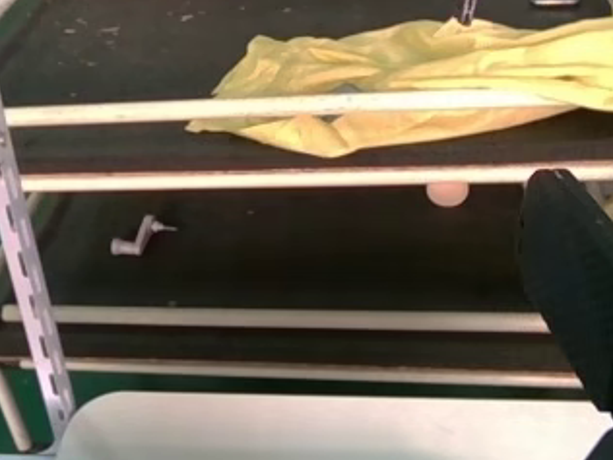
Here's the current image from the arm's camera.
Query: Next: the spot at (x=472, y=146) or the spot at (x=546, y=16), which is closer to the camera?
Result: The spot at (x=472, y=146).
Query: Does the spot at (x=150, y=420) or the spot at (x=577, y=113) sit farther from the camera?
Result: The spot at (x=577, y=113).
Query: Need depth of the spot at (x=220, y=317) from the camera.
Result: 1.4 meters.
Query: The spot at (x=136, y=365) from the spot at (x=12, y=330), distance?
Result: 0.2 meters.
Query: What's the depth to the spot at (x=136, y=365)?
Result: 1.3 meters.
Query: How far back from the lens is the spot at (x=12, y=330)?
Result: 1.4 meters.
